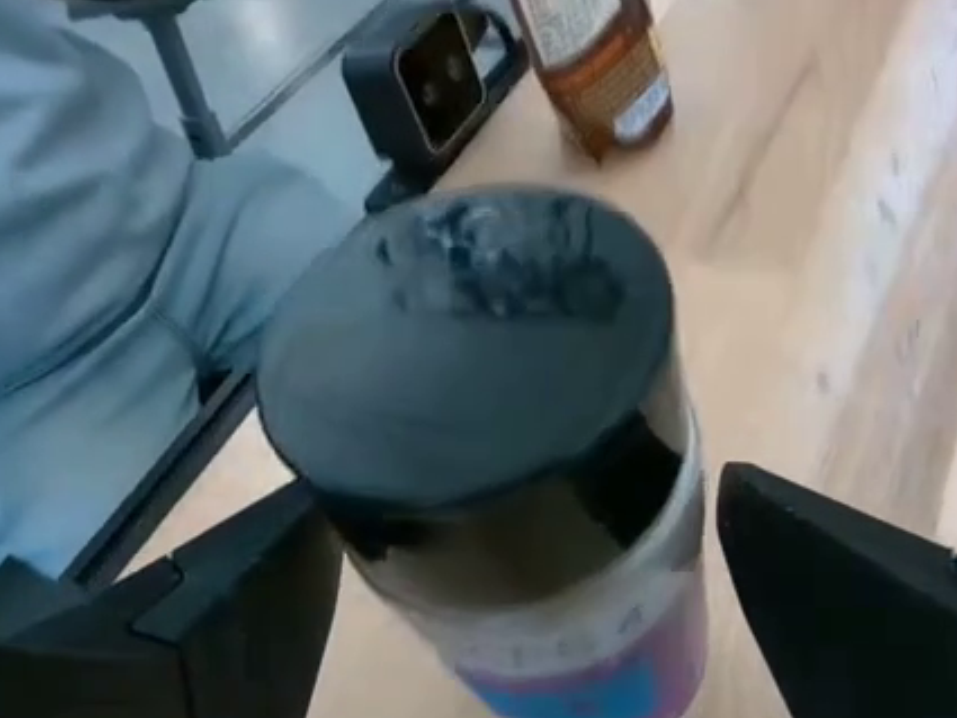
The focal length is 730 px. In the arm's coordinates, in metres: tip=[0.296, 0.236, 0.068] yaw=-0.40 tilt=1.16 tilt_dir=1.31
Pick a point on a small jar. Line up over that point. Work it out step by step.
Small jar: at (498, 478)
Going straight down, the gripper lands at: (601, 664)
Error right in the picture ≈ 0.005 m (as if seen from straight overhead; perspective puts the point's pixel left of the landing spot)
Error up in the picture ≈ -0.027 m (as if seen from straight overhead; perspective puts the point's pixel above the landing spot)
Picture right, in the arm's axes = (cos(yaw), sin(yaw)) = (cos(-0.40), sin(-0.40)) = (0.921, -0.389)
Picture up, in the arm's axes = (-sin(yaw), cos(yaw)) = (0.389, 0.921)
Move = error right × picture right + error up × picture up = 0.005 × (0.921, -0.389) + (-0.027) × (0.389, 0.921) = (-0.006, -0.027) m
Goal = tip + move = (0.296, 0.236) + (-0.006, -0.027) = (0.290, 0.209) m
Length of the move = √((-0.006)² + (-0.027)²) = 0.028 m
Lined up before moving (within 0.02 m)? 0.028 ≥ 0.02, so no
